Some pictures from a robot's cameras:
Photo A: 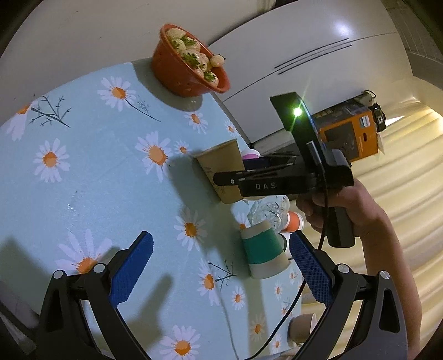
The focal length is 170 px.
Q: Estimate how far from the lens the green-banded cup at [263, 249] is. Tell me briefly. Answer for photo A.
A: 0.257 metres from the camera.
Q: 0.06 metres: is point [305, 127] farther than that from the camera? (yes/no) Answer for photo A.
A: Yes.
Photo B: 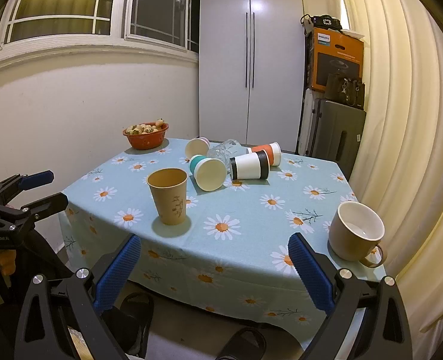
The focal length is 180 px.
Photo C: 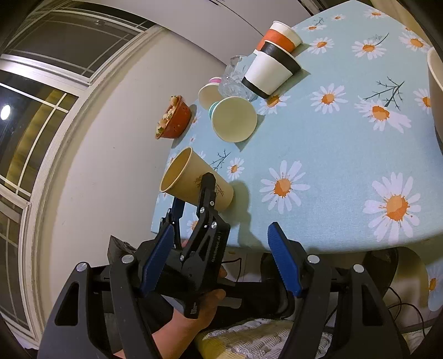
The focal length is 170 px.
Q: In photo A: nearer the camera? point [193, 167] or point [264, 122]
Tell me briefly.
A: Point [193, 167] is closer.
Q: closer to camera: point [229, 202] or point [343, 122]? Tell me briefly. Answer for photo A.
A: Point [229, 202], I think.
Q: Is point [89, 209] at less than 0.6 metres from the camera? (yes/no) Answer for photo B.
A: Yes.
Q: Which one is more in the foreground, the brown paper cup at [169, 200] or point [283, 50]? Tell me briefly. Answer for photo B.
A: The brown paper cup at [169, 200] is closer to the camera.
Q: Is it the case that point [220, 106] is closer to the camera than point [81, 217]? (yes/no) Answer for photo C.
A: Yes.
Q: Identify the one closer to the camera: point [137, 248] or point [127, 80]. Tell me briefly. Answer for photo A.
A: Point [137, 248] is the nearer one.
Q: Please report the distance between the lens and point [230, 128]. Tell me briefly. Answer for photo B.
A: Close to 1.799 metres.
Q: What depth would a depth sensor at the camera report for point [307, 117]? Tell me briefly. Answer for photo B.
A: I'd estimate 1.411 metres.
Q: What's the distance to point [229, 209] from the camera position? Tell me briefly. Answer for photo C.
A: It's 0.253 metres away.
